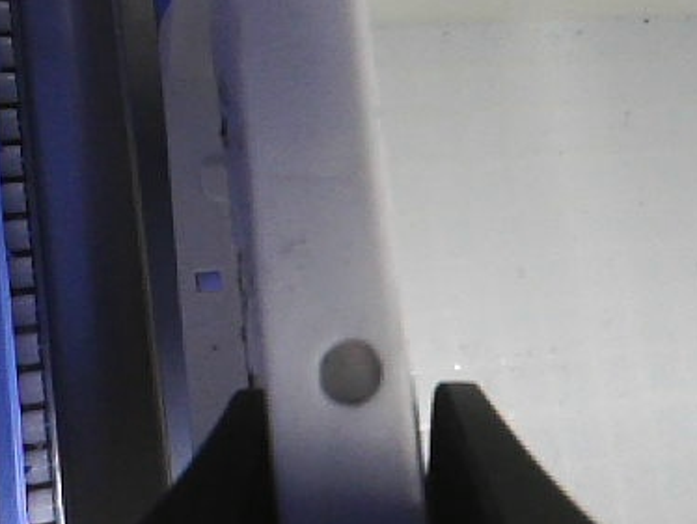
Depth of the spot at [491, 237] from the viewer? 32.3 cm
What is the depth value of the spot at [40, 15]? 33.6 cm
Tell me the distance between the spot at [353, 476] and the spot at [40, 15]. 28.8 cm
Verify: the spot at [608, 157] has smaller depth from the camera than the spot at [504, 442]. (yes/no) no
Quick one: depth of the spot at [640, 211]? 33.7 cm
Depth-wise, how much farther is the spot at [634, 47] than the spot at [353, 476]? 24.8 cm
The spot at [491, 237] is how far from the spot at [634, 47]? 9.5 cm
